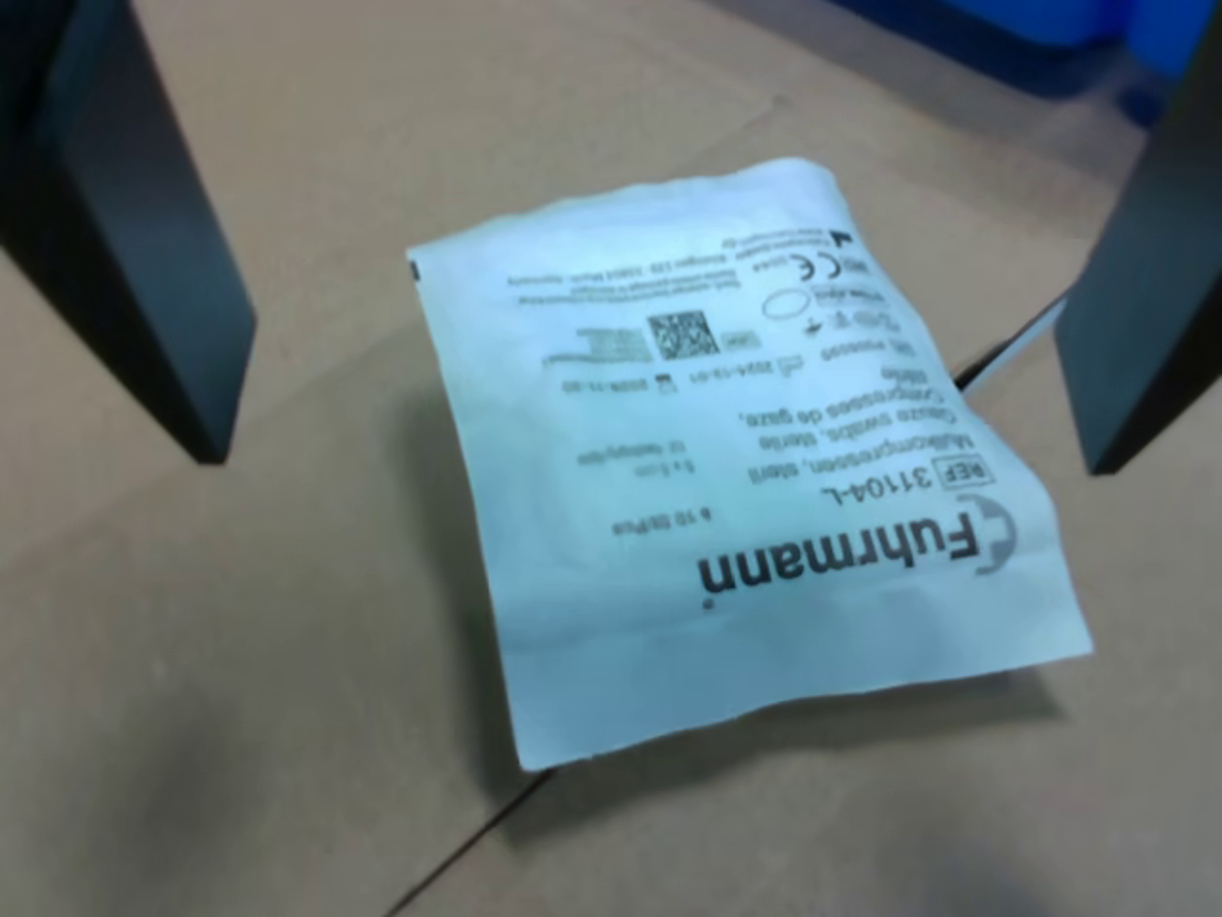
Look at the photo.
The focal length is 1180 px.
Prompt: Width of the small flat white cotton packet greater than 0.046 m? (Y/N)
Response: Y

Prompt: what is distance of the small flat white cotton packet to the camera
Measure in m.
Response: 0.146 m

